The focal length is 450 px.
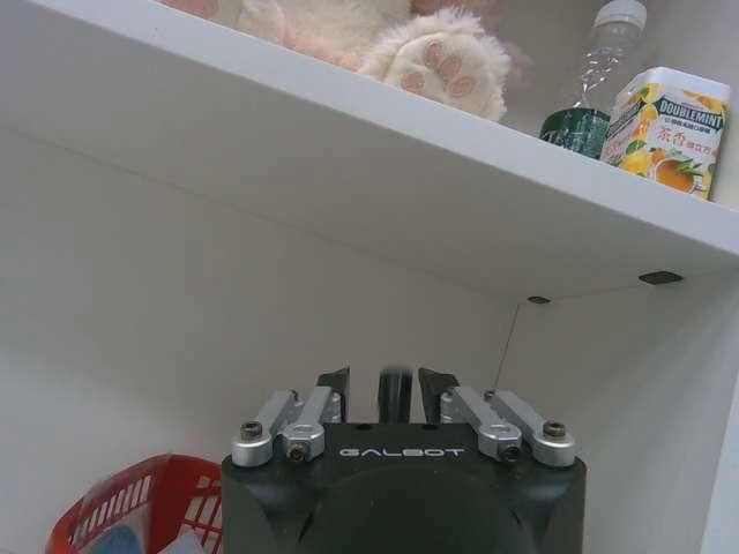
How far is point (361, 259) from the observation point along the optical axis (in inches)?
15.94

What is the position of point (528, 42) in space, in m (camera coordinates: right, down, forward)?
(0.162, -0.235, 0.441)

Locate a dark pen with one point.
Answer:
(393, 396)

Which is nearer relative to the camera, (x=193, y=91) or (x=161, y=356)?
(x=193, y=91)

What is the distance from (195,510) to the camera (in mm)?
354

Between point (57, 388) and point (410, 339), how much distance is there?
0.300m

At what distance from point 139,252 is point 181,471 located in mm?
187

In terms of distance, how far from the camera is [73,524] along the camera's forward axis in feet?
0.746

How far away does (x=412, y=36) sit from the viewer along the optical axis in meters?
0.205

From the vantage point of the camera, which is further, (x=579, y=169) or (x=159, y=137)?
(x=159, y=137)

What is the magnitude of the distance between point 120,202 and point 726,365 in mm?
432

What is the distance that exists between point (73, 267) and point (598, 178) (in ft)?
1.322

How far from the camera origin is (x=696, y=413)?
18.4cm

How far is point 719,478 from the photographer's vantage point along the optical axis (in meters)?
0.166

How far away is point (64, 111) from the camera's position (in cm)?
29.0

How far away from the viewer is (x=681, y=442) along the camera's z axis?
18.6 cm

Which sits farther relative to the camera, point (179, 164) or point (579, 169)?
point (179, 164)

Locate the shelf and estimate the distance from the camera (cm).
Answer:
[381,173], 21.6 cm

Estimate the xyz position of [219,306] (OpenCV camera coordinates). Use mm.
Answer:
(-124, 22, 391)
